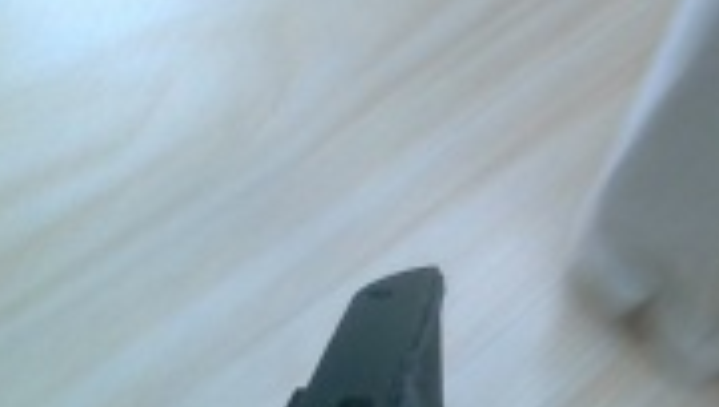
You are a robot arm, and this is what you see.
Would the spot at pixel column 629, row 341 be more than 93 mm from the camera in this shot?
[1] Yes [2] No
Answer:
1
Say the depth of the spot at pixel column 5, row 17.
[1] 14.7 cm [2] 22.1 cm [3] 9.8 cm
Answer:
2
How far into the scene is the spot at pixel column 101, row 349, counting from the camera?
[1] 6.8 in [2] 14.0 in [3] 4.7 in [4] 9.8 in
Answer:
1
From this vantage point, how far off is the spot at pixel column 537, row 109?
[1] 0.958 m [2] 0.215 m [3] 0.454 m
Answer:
2
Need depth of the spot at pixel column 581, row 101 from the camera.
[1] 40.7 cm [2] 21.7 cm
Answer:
2
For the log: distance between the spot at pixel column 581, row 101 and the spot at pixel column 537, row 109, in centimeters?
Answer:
1.2 cm
